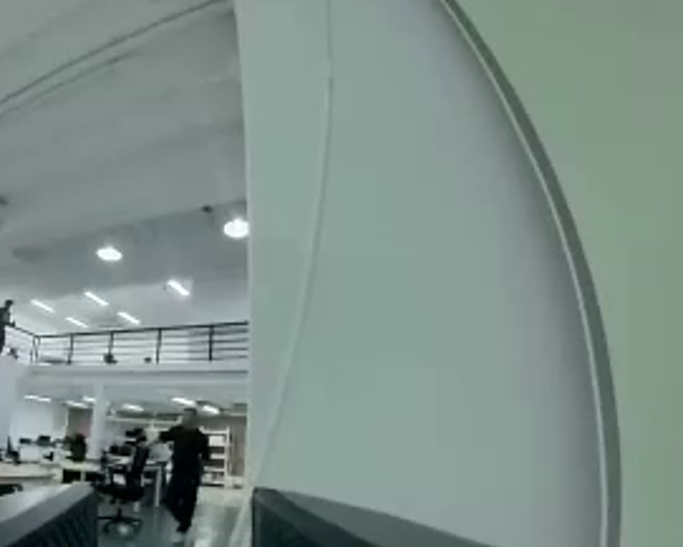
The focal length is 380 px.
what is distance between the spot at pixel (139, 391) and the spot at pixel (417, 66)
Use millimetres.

Approximately 4540 millimetres.

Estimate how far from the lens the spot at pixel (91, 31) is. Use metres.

Around 1.014 metres.

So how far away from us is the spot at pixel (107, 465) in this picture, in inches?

127.8 inches from the camera.

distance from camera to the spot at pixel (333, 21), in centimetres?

Estimated at 34.4 centimetres.

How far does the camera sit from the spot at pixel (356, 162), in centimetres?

Close to 27.9 centimetres.

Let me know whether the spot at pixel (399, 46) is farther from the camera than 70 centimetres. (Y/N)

N

